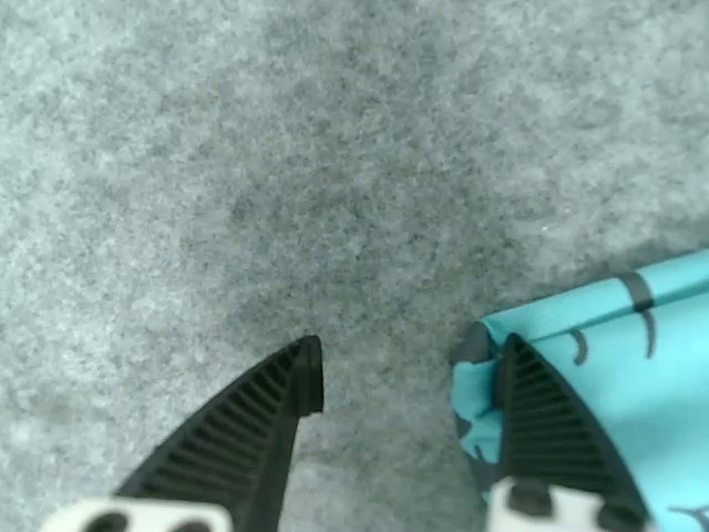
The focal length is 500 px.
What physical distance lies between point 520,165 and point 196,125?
7.4cm

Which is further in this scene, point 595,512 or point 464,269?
point 464,269

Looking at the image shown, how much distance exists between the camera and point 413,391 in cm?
12.2

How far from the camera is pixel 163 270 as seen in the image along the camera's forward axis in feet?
0.395

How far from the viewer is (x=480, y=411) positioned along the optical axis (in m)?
0.112

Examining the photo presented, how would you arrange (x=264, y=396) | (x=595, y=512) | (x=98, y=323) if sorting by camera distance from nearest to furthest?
(x=595, y=512) → (x=264, y=396) → (x=98, y=323)

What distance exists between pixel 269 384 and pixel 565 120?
86mm

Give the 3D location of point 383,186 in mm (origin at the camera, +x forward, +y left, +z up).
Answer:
(114, -7, 19)

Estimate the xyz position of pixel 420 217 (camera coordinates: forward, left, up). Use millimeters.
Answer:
(115, -15, 12)

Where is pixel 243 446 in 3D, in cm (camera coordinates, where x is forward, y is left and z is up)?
(9.1, 2.0, -3.2)

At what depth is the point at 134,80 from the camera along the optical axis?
0.114 metres

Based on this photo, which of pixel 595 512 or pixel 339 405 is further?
pixel 339 405

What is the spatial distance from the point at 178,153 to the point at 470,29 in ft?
0.231

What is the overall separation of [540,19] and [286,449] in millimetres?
105

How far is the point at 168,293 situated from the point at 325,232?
1.61 inches

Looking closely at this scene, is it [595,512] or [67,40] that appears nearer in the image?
[595,512]

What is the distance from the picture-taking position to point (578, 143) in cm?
11.1

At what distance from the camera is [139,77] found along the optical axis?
11.4 cm

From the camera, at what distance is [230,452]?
0.293 feet

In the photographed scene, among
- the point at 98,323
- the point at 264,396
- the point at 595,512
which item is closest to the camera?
the point at 595,512

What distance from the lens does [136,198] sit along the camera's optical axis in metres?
0.118

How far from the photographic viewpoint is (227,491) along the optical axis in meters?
0.081

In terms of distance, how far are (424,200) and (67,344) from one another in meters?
0.095
